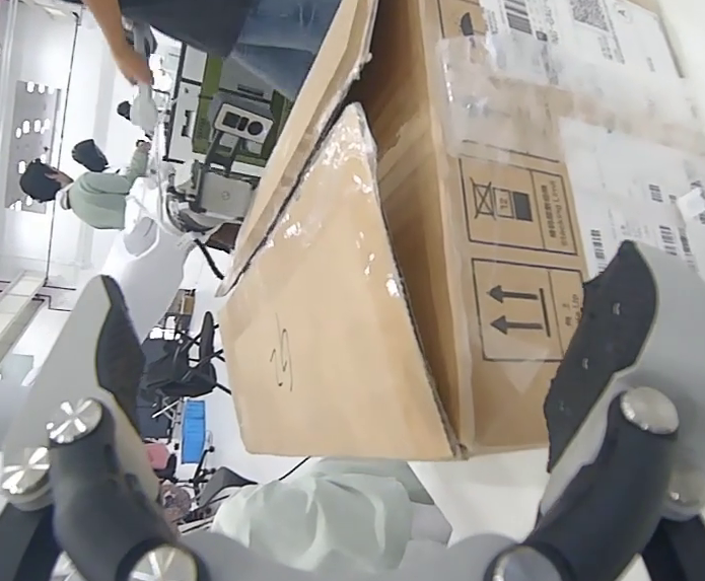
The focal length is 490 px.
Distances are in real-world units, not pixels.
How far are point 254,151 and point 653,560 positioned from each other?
1.716 feet

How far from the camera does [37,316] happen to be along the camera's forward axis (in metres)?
6.140

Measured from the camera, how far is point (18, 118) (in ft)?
18.969

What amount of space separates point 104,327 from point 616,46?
243 mm

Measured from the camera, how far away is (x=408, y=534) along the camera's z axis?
895 millimetres

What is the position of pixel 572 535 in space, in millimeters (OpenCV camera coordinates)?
(28, 32, 63)

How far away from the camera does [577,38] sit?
0.656ft

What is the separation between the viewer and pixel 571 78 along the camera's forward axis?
0.190 m

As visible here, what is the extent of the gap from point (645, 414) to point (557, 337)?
8.4 cm

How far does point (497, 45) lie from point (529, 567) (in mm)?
178

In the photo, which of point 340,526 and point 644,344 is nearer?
point 644,344

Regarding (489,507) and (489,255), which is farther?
(489,507)

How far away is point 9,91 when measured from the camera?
18.737 feet

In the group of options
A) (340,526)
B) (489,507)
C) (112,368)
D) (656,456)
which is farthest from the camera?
(340,526)

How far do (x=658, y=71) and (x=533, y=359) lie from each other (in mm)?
179

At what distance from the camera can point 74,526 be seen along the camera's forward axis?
0.066m

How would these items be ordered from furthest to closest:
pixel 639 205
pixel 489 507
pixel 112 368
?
pixel 489 507
pixel 639 205
pixel 112 368

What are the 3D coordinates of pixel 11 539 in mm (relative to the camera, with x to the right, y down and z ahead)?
(-51, 37, 73)

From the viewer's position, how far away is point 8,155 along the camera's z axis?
5862mm

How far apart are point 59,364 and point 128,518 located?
40 millimetres

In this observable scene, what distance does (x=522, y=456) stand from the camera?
33.9 centimetres

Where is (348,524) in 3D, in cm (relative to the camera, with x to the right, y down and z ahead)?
(-1.1, 42.7, 90.4)
